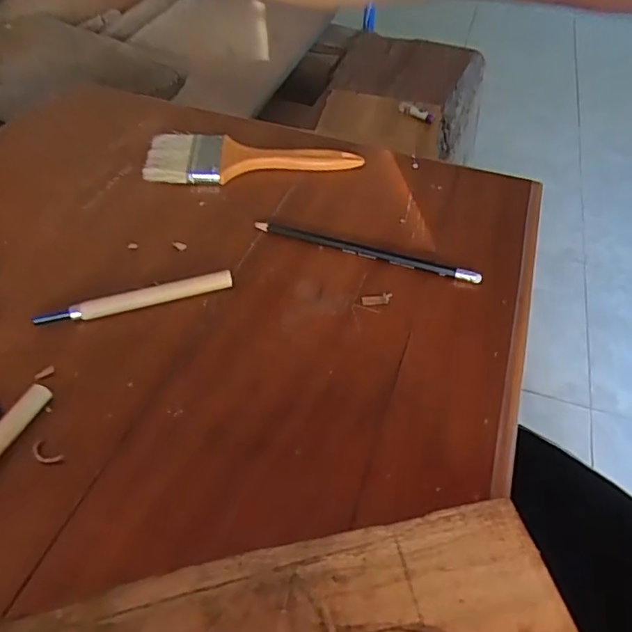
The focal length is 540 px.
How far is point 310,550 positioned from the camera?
0.742 ft

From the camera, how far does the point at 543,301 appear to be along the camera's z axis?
138.0 centimetres

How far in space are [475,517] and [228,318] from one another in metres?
0.20

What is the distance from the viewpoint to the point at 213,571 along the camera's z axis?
0.718 ft

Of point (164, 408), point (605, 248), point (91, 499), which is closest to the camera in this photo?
point (91, 499)

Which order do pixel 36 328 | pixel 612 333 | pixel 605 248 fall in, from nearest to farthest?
pixel 36 328 → pixel 612 333 → pixel 605 248

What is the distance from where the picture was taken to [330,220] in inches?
17.35

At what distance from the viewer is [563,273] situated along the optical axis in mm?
1492

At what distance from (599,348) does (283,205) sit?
3.600 ft

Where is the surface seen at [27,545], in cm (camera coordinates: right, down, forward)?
(-13.8, 11.0, 25.9)

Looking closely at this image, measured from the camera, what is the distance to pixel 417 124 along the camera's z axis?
1.10 metres

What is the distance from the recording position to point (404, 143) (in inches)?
43.46

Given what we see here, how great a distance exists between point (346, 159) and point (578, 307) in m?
1.12

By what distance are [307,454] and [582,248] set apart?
1542 mm

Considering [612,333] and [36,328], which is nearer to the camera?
[36,328]

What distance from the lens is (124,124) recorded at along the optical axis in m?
0.53

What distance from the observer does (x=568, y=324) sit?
4.360ft

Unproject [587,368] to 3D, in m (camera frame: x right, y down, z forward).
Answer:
(0.627, 0.122, 1.251)

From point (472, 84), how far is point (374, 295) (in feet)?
3.31

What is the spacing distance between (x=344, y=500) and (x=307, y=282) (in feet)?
0.54

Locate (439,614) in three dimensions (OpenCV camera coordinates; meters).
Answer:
(0.049, 0.117, 0.212)

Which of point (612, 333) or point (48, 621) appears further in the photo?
point (612, 333)

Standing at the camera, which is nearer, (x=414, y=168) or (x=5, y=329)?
(x=5, y=329)
